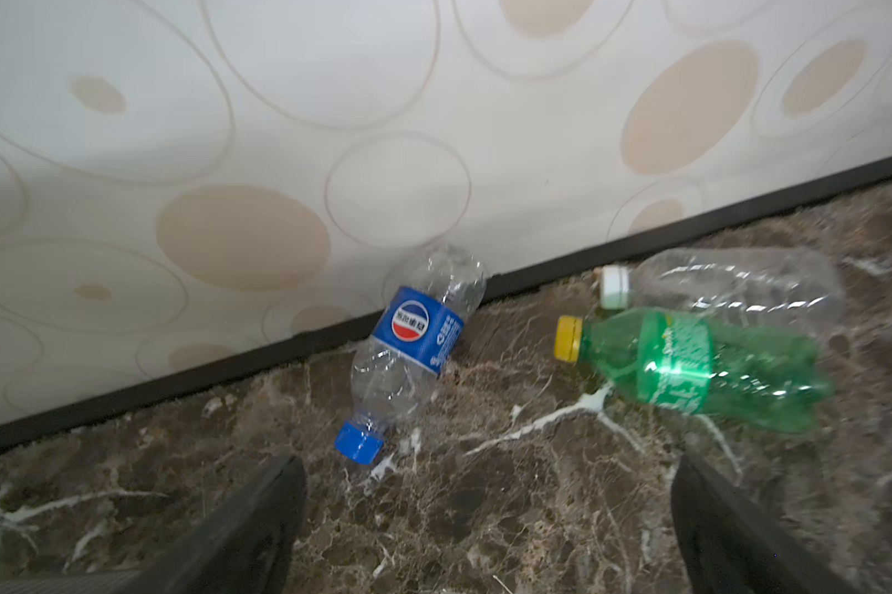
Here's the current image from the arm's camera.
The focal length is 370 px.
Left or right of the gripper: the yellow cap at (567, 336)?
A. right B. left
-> A
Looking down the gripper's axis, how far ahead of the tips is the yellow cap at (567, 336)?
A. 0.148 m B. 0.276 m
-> A
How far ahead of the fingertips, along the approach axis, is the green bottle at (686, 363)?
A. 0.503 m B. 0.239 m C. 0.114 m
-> C
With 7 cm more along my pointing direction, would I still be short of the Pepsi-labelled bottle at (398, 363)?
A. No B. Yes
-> B
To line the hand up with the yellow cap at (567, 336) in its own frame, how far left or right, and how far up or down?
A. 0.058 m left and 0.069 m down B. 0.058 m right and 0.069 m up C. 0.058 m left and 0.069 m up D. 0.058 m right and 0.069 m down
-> D
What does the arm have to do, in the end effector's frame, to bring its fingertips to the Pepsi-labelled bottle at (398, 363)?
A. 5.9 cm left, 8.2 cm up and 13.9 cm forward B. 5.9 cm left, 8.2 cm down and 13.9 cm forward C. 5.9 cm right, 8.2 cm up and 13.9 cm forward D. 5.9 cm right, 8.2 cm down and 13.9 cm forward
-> B
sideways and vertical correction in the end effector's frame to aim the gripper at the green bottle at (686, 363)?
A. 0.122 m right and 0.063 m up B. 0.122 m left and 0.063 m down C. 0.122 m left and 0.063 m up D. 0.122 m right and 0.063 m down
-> D
